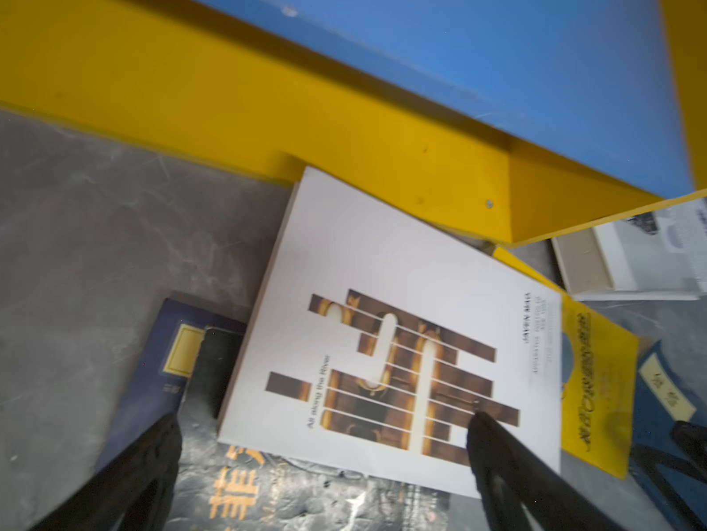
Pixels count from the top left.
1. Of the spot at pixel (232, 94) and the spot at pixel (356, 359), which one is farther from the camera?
The spot at pixel (232, 94) is further away.
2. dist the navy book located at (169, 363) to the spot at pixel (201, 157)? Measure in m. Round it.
It's about 0.14 m.
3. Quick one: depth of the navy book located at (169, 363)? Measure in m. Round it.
0.19 m.
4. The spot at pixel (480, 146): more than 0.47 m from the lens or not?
No.
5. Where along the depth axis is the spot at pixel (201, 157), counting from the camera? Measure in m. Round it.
Maybe 0.22 m.
